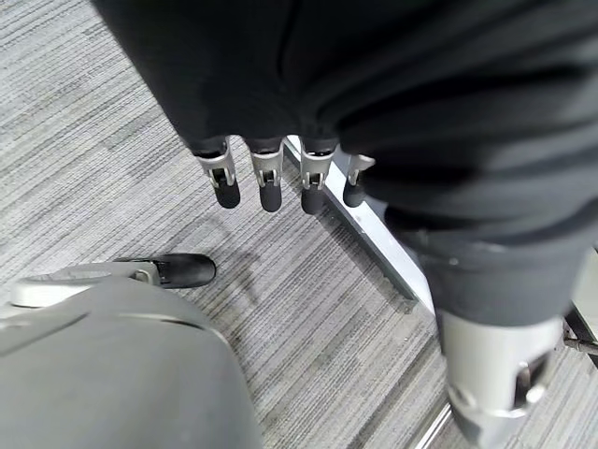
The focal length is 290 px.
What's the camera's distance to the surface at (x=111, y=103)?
51.0 centimetres
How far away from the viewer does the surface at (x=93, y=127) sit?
50.0 centimetres
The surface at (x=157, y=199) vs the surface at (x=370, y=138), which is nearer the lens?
the surface at (x=370, y=138)
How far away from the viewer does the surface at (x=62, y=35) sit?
49.0 centimetres
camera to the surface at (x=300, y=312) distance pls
59.9 centimetres
